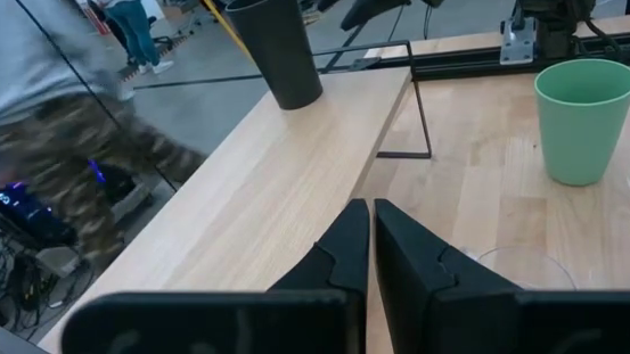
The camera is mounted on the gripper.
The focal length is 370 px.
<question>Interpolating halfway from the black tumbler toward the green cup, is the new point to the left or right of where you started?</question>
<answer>right</answer>
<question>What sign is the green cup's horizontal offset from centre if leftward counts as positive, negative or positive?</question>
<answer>negative</answer>
